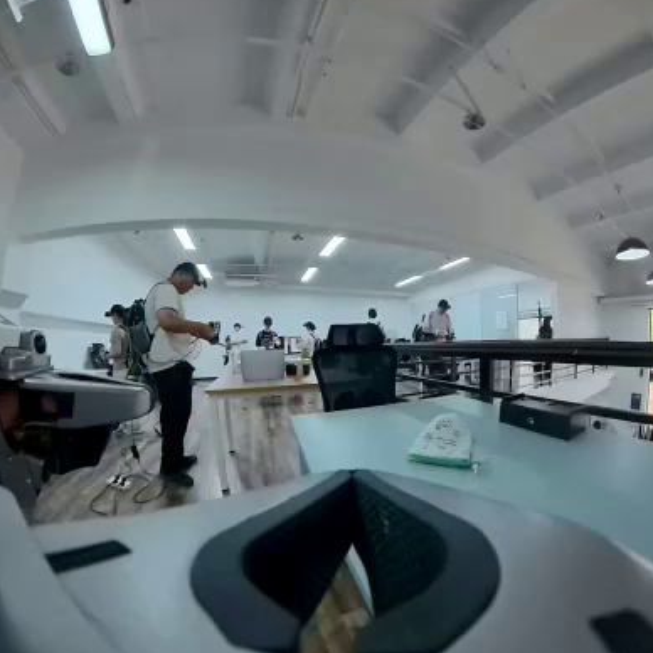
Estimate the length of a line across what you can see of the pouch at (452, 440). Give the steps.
Physical size ≈ 13.7 cm
Endpoints: (418, 435), (472, 443)
Size in pixels = √((472 - 418)² + (443 - 435)²) = 55 px
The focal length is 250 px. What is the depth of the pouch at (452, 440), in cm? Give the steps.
Distance = focal length · physical size / size in pixels = 250 · 13.7 / 55 = 62.3 cm
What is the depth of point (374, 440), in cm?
70.6
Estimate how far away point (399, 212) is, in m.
2.76
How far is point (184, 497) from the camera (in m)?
1.48
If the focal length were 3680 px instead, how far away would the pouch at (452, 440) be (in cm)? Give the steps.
Distance = focal length · physical size / size in pixels = 3680 · 13.7 / 55 = 916.7 cm
